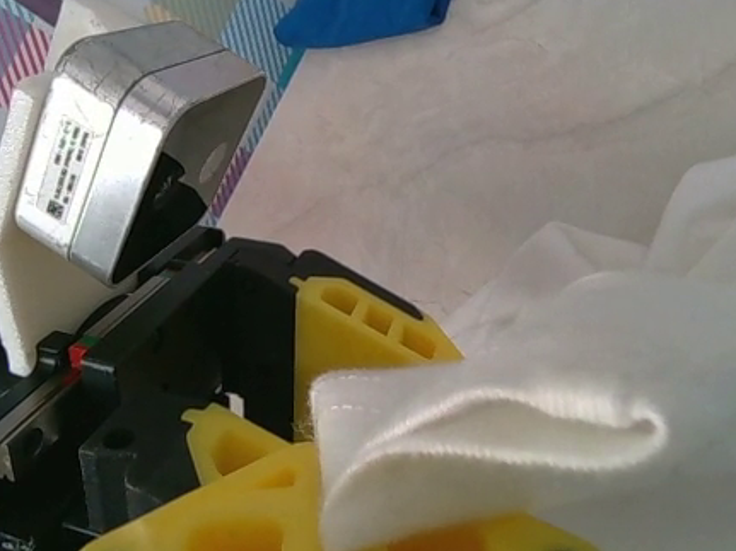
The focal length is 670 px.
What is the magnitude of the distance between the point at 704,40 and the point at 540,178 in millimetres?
112

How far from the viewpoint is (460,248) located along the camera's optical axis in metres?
0.435

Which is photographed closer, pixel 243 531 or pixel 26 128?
pixel 243 531

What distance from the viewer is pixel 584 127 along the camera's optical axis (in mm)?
397

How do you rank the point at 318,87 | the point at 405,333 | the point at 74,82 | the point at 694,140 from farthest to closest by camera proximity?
1. the point at 318,87
2. the point at 694,140
3. the point at 405,333
4. the point at 74,82

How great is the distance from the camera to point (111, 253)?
126 millimetres

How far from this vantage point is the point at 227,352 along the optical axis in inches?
7.49

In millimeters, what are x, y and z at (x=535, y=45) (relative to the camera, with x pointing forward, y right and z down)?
(455, 114, -158)

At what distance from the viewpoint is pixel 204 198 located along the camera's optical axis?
0.154 m

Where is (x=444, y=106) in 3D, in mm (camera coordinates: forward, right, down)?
(504, 58, -128)

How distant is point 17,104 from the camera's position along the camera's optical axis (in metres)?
0.119

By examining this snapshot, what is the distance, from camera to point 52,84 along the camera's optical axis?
11.6 cm

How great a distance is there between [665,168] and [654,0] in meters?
0.117

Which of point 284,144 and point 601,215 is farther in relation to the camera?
point 284,144

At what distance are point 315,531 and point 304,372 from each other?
4.60 inches

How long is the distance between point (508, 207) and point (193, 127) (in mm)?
319

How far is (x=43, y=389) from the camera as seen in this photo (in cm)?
13.9
